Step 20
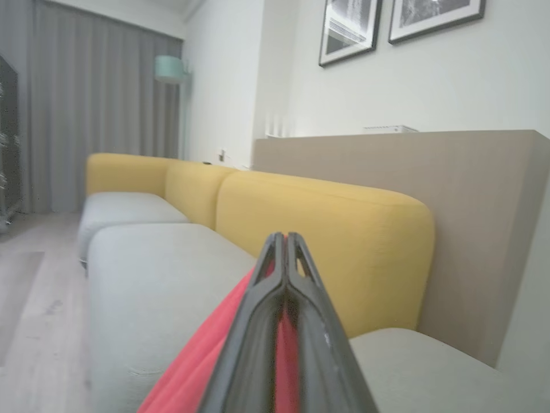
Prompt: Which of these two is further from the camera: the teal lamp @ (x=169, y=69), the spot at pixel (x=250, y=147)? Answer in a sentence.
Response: Between the teal lamp @ (x=169, y=69) and the spot at pixel (x=250, y=147), the more distant from the lens is the teal lamp @ (x=169, y=69).

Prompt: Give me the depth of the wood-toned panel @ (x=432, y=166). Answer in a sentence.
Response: Seen from the camera, the wood-toned panel @ (x=432, y=166) lies at a depth of 93.0cm.

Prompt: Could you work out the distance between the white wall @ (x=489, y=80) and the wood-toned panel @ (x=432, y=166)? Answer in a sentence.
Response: Going straight from the white wall @ (x=489, y=80) to the wood-toned panel @ (x=432, y=166) covers 44.5cm.

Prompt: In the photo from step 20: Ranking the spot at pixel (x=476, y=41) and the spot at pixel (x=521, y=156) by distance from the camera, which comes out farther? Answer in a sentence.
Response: In terms of distance to the camera, between the spot at pixel (x=476, y=41) and the spot at pixel (x=521, y=156) the larger belongs to the spot at pixel (x=476, y=41).

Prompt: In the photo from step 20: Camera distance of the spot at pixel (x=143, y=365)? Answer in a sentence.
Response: Seen from the camera, the spot at pixel (x=143, y=365) lies at a depth of 51.2cm.

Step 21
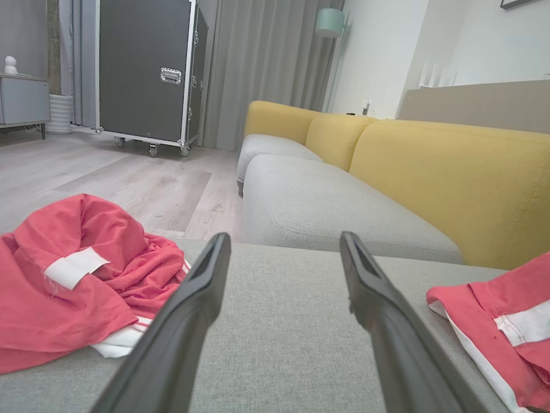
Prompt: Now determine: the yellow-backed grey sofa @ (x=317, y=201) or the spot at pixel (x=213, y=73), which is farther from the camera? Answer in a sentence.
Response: Between the yellow-backed grey sofa @ (x=317, y=201) and the spot at pixel (x=213, y=73), the greater distance from the camera belongs to the spot at pixel (x=213, y=73).

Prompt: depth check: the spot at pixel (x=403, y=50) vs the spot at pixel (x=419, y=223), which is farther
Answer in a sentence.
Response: Comparing the spot at pixel (x=403, y=50) with the spot at pixel (x=419, y=223), the object at greater depth is the spot at pixel (x=403, y=50).

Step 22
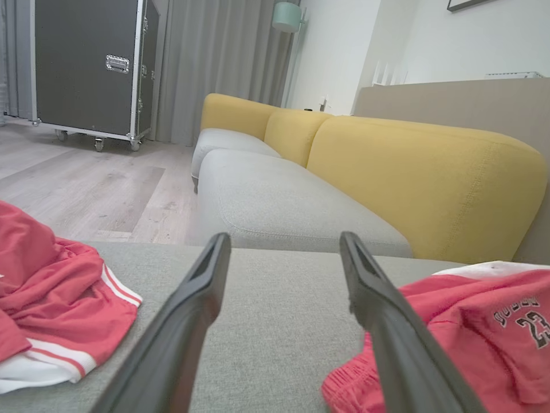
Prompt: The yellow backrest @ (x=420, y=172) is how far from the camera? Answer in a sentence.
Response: The distance from the camera to the yellow backrest @ (x=420, y=172) is 86.3cm.

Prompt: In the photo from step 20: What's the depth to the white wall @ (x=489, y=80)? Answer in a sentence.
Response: The z-distance from the camera to the white wall @ (x=489, y=80) is 102.0cm.

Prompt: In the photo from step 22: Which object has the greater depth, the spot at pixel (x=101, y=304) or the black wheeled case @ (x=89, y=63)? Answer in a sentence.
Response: Comparing the black wheeled case @ (x=89, y=63) and the spot at pixel (x=101, y=304), the more distant object is the black wheeled case @ (x=89, y=63).

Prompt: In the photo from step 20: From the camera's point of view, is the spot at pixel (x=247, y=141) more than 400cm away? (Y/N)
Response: N

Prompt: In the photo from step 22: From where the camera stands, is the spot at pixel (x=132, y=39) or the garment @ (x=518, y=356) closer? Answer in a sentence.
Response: Between the spot at pixel (x=132, y=39) and the garment @ (x=518, y=356), the one that comes first in depth is the garment @ (x=518, y=356).

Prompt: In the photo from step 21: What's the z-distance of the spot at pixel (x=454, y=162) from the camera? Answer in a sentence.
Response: Along the camera's viewing axis, the spot at pixel (x=454, y=162) is 90.2cm out.

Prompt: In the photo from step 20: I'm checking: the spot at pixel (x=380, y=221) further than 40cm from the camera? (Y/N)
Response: Y

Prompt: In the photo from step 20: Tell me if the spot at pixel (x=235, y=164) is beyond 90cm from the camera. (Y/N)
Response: Y

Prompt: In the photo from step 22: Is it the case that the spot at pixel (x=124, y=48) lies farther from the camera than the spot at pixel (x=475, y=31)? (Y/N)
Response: Y

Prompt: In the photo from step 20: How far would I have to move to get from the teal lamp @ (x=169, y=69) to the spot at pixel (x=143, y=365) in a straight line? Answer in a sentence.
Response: The teal lamp @ (x=169, y=69) and the spot at pixel (x=143, y=365) sit about 287.4cm from each other.

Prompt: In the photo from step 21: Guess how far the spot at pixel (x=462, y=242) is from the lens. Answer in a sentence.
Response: The distance between the camera and the spot at pixel (x=462, y=242) comes out to 80.9cm.

